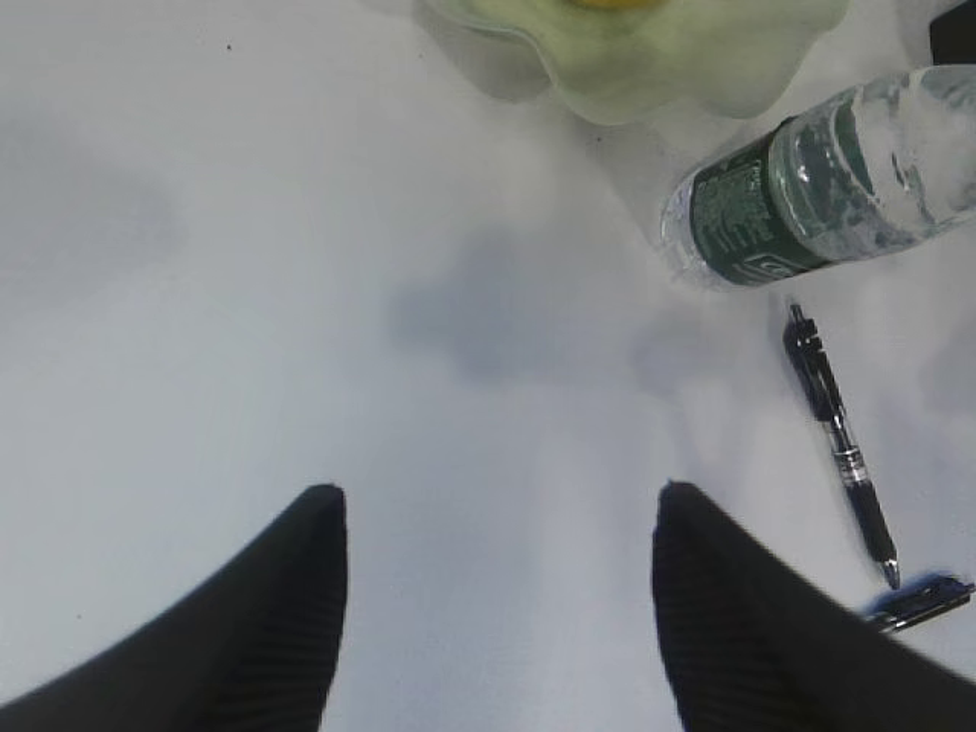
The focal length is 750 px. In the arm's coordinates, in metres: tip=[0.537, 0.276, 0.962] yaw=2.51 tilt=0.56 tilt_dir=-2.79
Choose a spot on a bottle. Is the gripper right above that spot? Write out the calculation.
Bottle: pixel (865, 176)
Spot straight below the gripper: (340, 462)
Offset right in the picture: about 0.154 m
Offset up in the picture: about 0.099 m
Picture right, in the arm's axes = (cos(yaw), sin(yaw)) = (cos(2.51), sin(2.51)) = (-0.807, 0.590)
Picture up, in the arm's axes = (-sin(yaw), cos(yaw)) = (-0.590, -0.807)
Move = offset right * picture right + offset up * picture up = 0.154 * (-0.807, 0.590) + 0.099 * (-0.590, -0.807) = (-0.183, 0.011) m
New position = tip + move = (0.537, 0.276) + (-0.183, 0.011) = (0.354, 0.287) m
Distance to move = sqrt((-0.183)^2 + 0.011^2) = 0.183 m
Lined up (within 0.02 m)? 0.183 >= 0.02, so no
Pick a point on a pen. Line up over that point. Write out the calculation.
Pen: pixel (804, 349)
Spot straight below the gripper: (340, 462)
Offset right in the picture: about 0.220 m
Offset up in the picture: about 0.052 m
Picture right, in the arm's axes = (cos(yaw), sin(yaw)) = (cos(2.51), sin(2.51)) = (-0.807, 0.590)
Picture up, in the arm's axes = (-sin(yaw), cos(yaw)) = (-0.590, -0.807)
Move = offset right * picture right + offset up * picture up = 0.220 * (-0.807, 0.590) + 0.052 * (-0.590, -0.807) = (-0.208, 0.088) m
New position = tip + move = (0.537, 0.276) + (-0.208, 0.088) = (0.329, 0.364) m
Distance to move = sqrt((-0.208)^2 + 0.088^2) = 0.226 m
Already lined up (within 0.02 m)? 0.226 >= 0.02, so no
